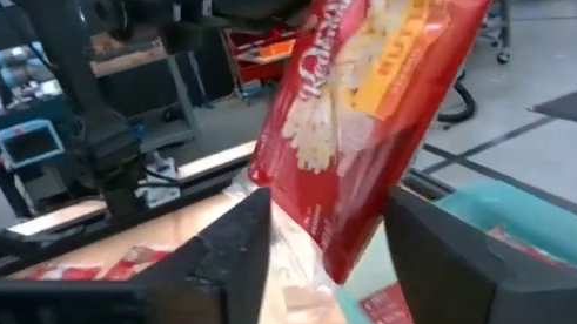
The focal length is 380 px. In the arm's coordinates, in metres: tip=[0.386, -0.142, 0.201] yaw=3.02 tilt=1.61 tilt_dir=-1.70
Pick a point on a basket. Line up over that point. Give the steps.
Basket: pixel (523, 218)
Spot straight below the gripper: (326, 202)
Gap right in the image ≈ 0.155 m
Gap up in the image ≈ 0.190 m (as if seen from straight overhead; perspective puts the point's pixel below the landing spot)
Image right, in the arm's axes = (cos(yaw), sin(yaw)) = (cos(3.02), sin(3.02)) = (-0.993, 0.121)
Image up, in the arm's axes = (-sin(yaw), cos(yaw)) = (-0.121, -0.993)
Move = gap right × image right + gap up × image up = 0.155 × (-0.993, 0.121) + 0.190 × (-0.121, -0.993) = (-0.177, -0.170) m
New position = tip + move = (0.386, -0.142) + (-0.177, -0.170) = (0.209, -0.312) m
Length of the move = √((-0.177)² + (-0.170)²) = 0.245 m
Lined up to begin with (within 0.02 m)? 0.245 ≥ 0.02, so no
